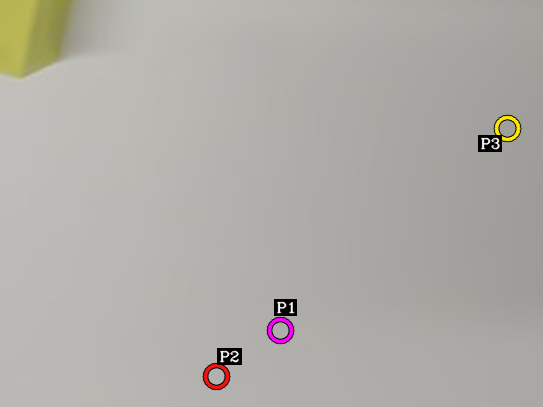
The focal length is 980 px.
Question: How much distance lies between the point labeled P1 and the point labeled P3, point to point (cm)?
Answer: 13.9 centimeters.

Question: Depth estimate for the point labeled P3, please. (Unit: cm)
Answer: 43.7 centimeters.

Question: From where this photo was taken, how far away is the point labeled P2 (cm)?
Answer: 46.9 centimeters.

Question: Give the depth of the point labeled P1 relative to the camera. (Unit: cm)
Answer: 46.3 centimeters.

